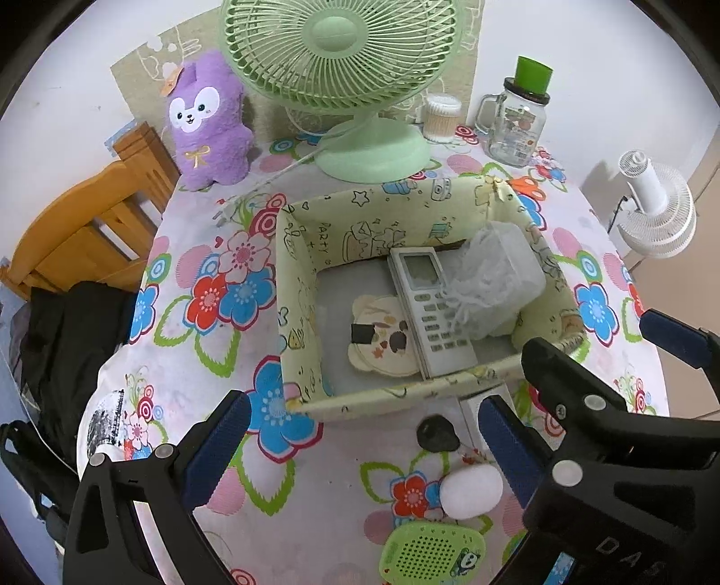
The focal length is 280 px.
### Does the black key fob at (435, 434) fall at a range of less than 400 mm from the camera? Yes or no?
Yes

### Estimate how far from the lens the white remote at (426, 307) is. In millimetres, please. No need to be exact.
Roughly 222 mm

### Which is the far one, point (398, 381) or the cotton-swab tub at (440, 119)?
The cotton-swab tub at (440, 119)

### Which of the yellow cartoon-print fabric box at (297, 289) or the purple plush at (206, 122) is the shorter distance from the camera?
The yellow cartoon-print fabric box

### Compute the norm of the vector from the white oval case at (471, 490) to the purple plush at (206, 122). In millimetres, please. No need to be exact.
Roughly 518 mm

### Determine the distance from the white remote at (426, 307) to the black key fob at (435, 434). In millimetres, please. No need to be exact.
Roughly 108 mm

